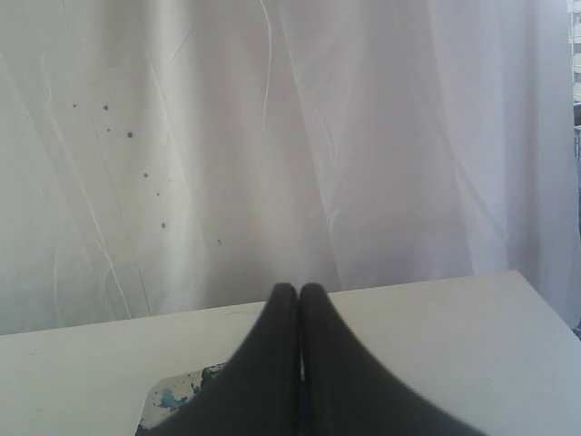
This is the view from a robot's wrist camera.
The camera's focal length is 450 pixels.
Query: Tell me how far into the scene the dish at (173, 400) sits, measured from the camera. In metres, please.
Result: 0.590 metres
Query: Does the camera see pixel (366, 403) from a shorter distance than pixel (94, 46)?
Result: yep
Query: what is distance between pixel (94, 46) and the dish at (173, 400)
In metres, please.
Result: 0.617 metres
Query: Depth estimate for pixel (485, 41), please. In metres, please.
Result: 0.736 metres
